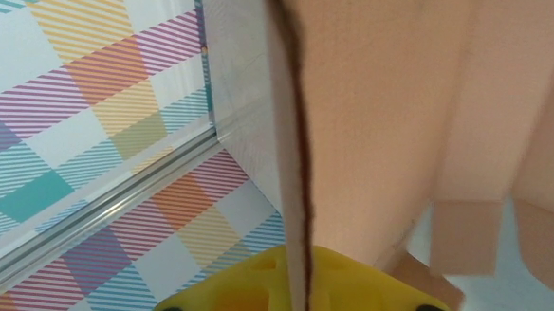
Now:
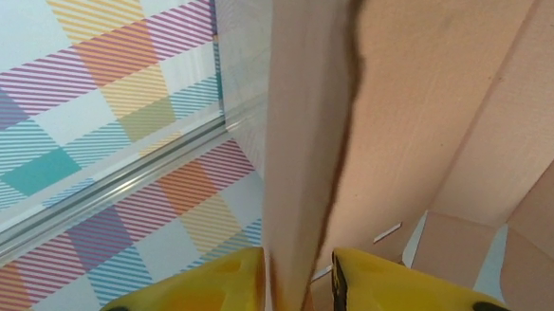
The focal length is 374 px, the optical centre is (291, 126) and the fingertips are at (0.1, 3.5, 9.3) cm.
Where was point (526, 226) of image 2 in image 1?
[531, 193]
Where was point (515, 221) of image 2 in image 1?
[518, 191]
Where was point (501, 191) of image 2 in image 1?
[496, 163]
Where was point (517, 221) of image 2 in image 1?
[519, 191]
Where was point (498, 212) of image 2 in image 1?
[499, 186]
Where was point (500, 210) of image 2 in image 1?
[500, 182]
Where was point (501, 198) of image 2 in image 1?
[497, 170]
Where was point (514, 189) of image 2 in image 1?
[508, 159]
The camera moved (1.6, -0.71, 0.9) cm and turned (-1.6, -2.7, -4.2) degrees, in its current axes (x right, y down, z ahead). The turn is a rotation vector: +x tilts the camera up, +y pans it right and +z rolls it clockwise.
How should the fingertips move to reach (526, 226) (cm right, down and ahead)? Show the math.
In image 1: (531, 193)
Lens distortion: small
Without the rotation = (531, 193) rotated by (1.6, 2.7, 4.2) degrees = (550, 203)
Disparity in x = 550 − 526 = 24 px
Pixels from centre = 550 − 291 = 259 px
Depth = (focal length × move right − pixels from centre × move ahead) ÷ disparity = (374 × 1.6 − 259 × 0.9) ÷ 24 = (598.4 − 233.1) ÷ 24 = 365.3 ÷ 24 = 15.2 cm
Right of the camera ≈ 9.7 cm
Down from the camera ≈ 4.1 cm
Offset = (right, down, depth) − fingertips = (9.7, 4.1, 15.2) − (0.1, 3.5, 9.3) = (9.6, 0.6, 5.9) cm
Is that point where the fingertips would close? no
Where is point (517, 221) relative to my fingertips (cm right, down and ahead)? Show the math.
In image 1: (519, 191)
Lens distortion: small
Without the rotation = (519, 191) rotated by (1.6, 2.7, 4.2) degrees = (537, 200)
Disparity in y = 200 − 221 = -21 px
Pixels from centre = 200 − 126 = 74 px
Depth = (focal length × move down − pixels from centre × move ahead) ÷ disparity = (374 × (-0.71) − 74 × 0.9) ÷ (-21) = (-265.54 − 66.6) ÷ (-21) = -332.14 ÷ (-21) = 15.8 cm
Right of the camera = (x − centre x) × depth ÷ focal length = (517 − 291) × 15.8 ÷ 374 = 9.5 cm
Down from the camera = (y − centre y) × depth ÷ focal length = (221 − 126) × 15.8 ÷ 374 = 4.0 cm
Offset = (right, down, depth) − fingertips = (9.5, 4.0, 15.8) − (0.1, 3.5, 9.3) = (9.4, 0.5, 6.5) cm
Is that point where the fingertips would close? no
